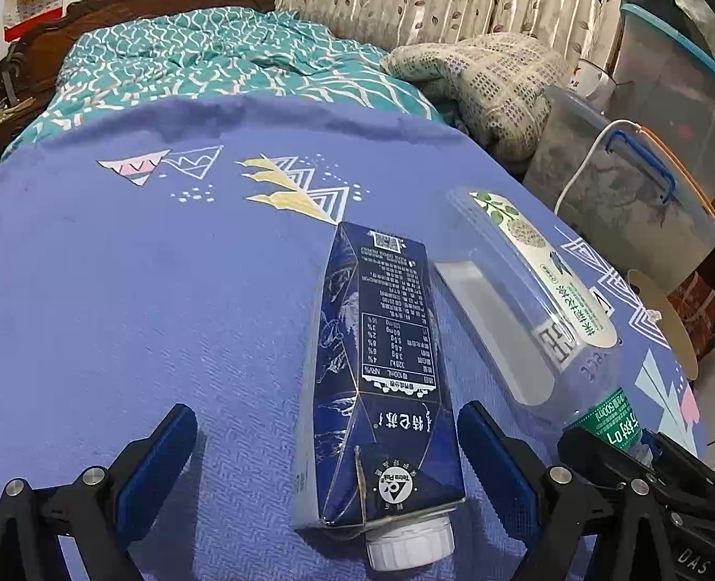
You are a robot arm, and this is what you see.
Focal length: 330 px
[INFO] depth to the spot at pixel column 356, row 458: 75 millimeters
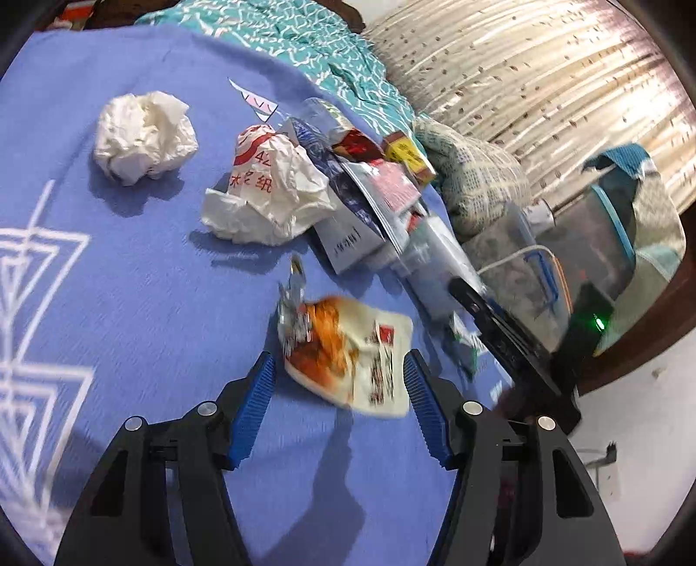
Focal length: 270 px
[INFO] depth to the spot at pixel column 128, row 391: 78 millimeters
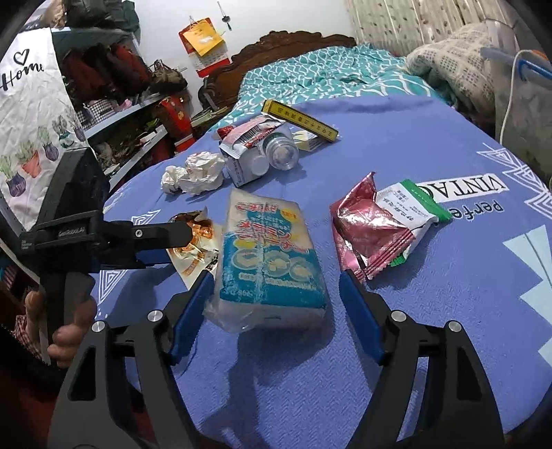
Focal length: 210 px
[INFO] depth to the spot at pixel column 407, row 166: 216 millimeters
